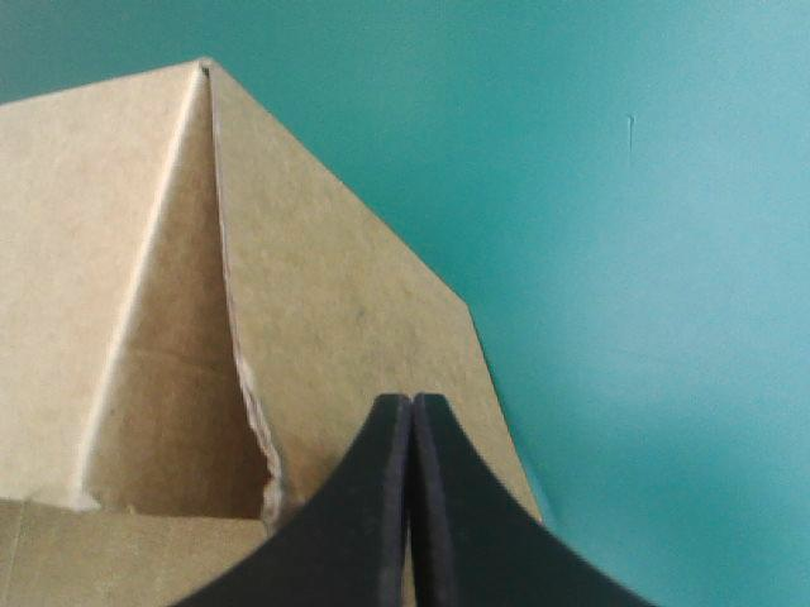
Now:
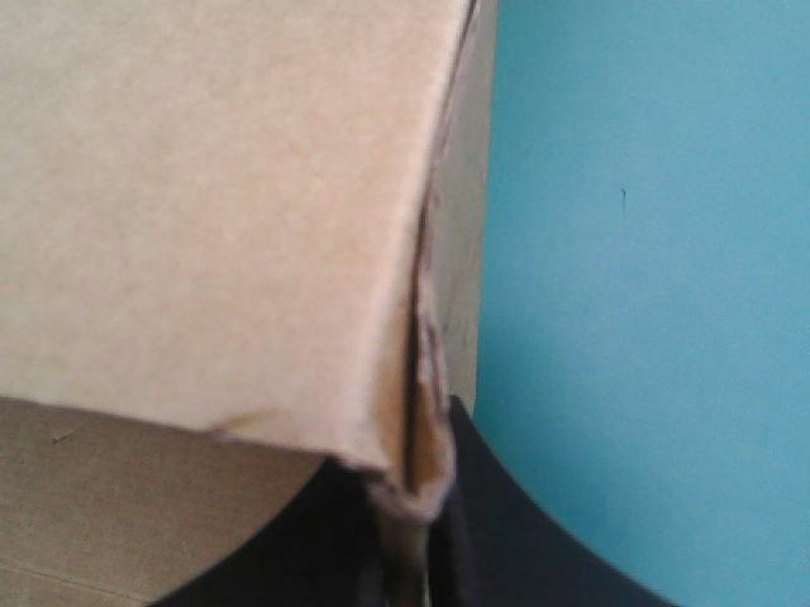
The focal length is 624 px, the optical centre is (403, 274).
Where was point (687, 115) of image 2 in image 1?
[695, 30]
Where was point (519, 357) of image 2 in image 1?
[510, 298]
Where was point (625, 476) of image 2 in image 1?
[615, 417]
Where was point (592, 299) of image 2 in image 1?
[586, 235]
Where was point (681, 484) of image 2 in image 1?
[674, 426]
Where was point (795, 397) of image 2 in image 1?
[806, 332]
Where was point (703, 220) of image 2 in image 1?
[708, 144]
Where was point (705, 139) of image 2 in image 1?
[714, 54]
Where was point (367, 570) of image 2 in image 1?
on the gripper
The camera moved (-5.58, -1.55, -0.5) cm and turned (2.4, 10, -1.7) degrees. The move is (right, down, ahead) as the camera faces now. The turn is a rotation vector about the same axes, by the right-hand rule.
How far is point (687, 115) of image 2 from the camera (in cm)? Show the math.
Match in image 1: (695, 30)
Lens distortion: small
Corrected for the turn = (695, 30) rotated by (-2.4, -10, 1.7) degrees = (574, 80)
Disparity in x = 574 − 687 = -113 px
Pixels from centre = 574 − 403 = 171 px
Depth = (focal length × move right − pixels from centre × move ahead) ÷ disparity = (624 × (-5.58) − 171 × (-0.5)) ÷ (-113) = (-3481.92 − (-85.5)) ÷ (-113) = -3396.42 ÷ (-113) = 30.1 cm
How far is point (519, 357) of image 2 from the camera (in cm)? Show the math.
Match in image 1: (510, 298)
Lens distortion: small
Corrected for the turn = (510, 298) rotated by (-2.4, -10, 1.7) degrees = (399, 325)
Disparity in x = 399 − 519 = -120 px
Pixels from centre = 399 − 403 = -4 px
Depth = (focal length × move right − pixels from centre × move ahead) ÷ disparity = (624 × (-5.58) − (-4) × (-0.5)) ÷ (-120) = (-3481.92 − 2) ÷ (-120) = -3483.92 ÷ (-120) = 29.0 cm
